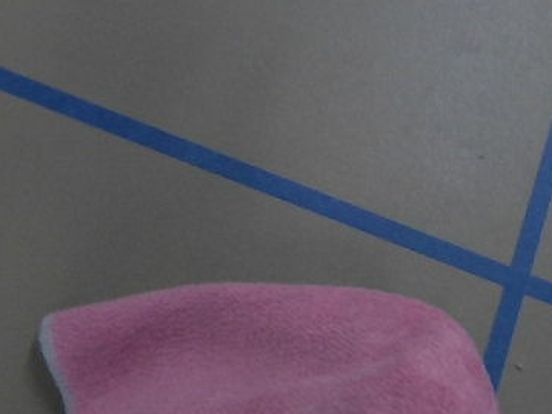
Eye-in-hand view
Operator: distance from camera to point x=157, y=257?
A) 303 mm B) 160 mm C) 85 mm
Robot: A) 303 mm
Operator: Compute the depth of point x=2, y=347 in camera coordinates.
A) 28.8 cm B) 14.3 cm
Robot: A) 28.8 cm
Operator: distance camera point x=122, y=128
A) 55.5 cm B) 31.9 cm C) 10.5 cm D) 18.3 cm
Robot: B) 31.9 cm
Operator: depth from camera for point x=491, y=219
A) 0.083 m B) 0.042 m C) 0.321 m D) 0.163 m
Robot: C) 0.321 m
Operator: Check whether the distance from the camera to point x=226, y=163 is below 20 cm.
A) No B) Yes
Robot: A) No
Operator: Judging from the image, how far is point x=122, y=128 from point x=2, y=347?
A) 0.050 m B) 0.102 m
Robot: B) 0.102 m
